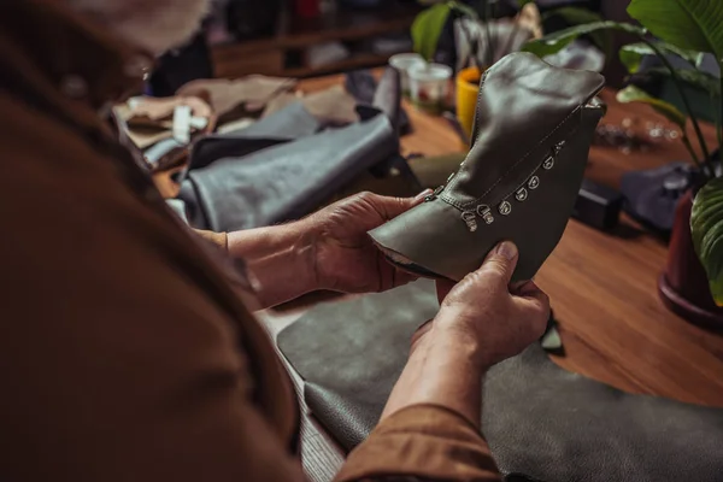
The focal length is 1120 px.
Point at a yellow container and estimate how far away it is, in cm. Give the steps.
Position in the image: (468, 97)
Endpoints: (468, 136), (469, 68)
Span in the image = sqrt((469 - 468)**2 + (136 - 68)**2) = 68 px
Real span ~ 10.3 cm
Depth = focal length * real span / span in the image = 1120 * 10.3 / 68 = 169.6 cm
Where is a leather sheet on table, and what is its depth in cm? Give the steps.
Position in the image: (282, 175)
Endpoints: (188, 206), (395, 136)
Span in the image = sqrt((395 - 188)**2 + (206 - 136)**2) = 219 px
Real span ~ 28.9 cm
Depth = focal length * real span / span in the image = 1120 * 28.9 / 219 = 147.8 cm
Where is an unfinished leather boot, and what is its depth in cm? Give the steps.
Position in the image: (505, 174)
Endpoints: (428, 275), (585, 72)
Span in the image = sqrt((585 - 428)**2 + (275 - 72)**2) = 257 px
Real span ~ 24.4 cm
Depth = focal length * real span / span in the image = 1120 * 24.4 / 257 = 106.3 cm
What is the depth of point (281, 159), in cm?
152.1
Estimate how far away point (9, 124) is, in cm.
71.9
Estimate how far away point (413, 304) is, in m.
1.342
